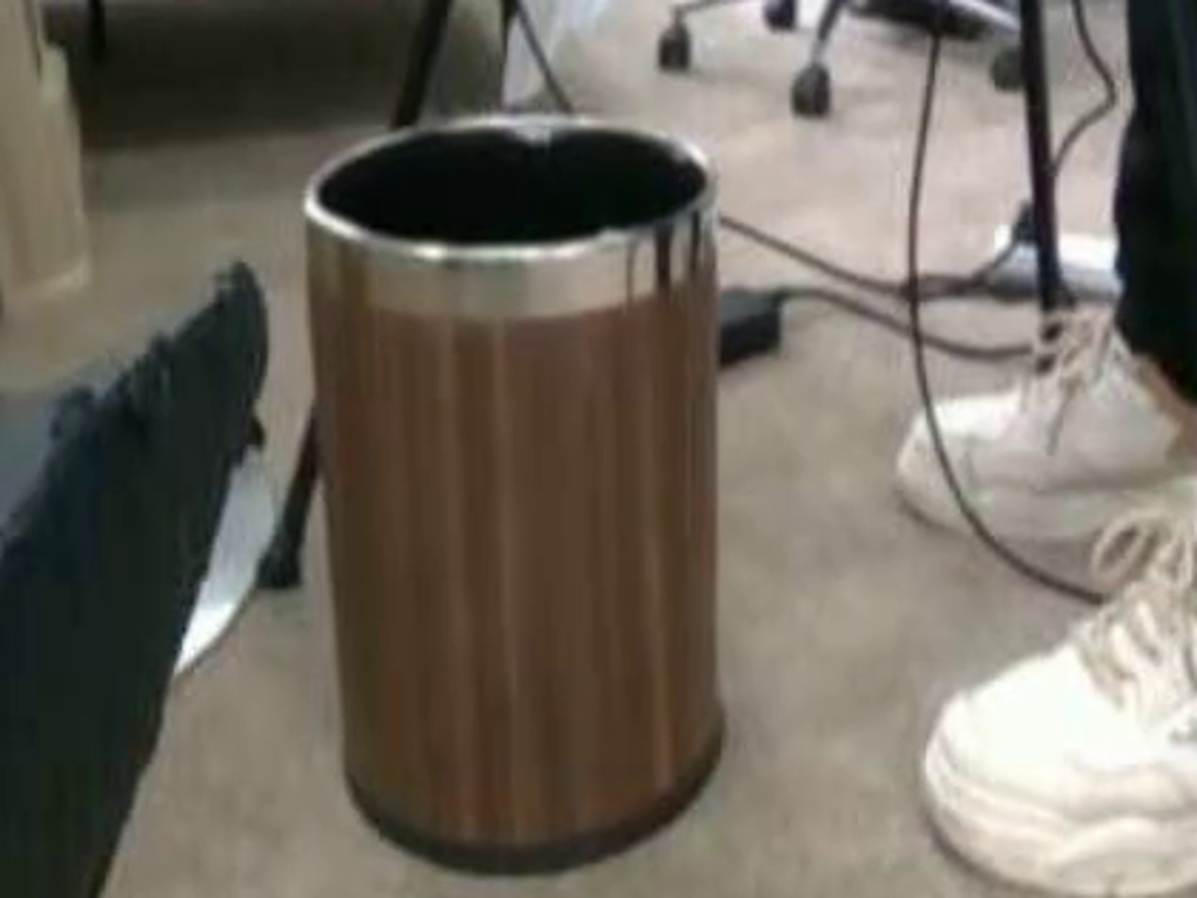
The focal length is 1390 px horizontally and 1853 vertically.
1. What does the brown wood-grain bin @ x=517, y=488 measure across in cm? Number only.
19.7
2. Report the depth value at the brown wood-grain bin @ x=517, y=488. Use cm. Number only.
65.2
